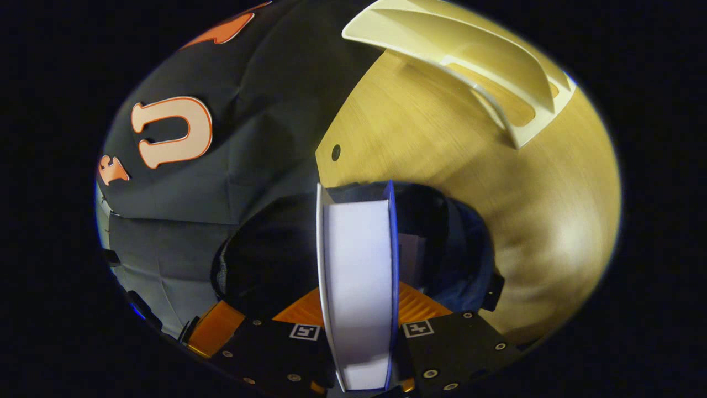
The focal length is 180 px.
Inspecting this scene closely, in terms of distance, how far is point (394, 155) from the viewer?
32.2cm

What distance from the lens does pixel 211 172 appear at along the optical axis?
1.375ft

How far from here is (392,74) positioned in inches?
11.88

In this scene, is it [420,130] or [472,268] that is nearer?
[472,268]

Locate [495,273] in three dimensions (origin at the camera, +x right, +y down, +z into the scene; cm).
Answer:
(18.2, 10.3, 15.3)

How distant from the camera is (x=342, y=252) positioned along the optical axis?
0.088 m

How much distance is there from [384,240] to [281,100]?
0.484 metres

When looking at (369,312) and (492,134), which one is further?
(492,134)

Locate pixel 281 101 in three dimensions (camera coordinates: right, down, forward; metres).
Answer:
(-0.198, -0.311, 0.373)

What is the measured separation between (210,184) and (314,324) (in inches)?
23.82

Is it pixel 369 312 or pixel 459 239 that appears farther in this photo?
pixel 459 239

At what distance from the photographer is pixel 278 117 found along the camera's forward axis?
42.7 cm

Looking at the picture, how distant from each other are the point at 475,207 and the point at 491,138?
10.9cm

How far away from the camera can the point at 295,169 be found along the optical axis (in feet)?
2.012

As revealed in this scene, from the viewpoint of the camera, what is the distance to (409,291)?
103mm

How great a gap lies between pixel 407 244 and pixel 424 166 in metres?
0.143

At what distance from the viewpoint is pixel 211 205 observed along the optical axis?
47.6 cm

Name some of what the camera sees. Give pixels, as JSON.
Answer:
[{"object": "bookshelf", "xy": [469, 50]}]
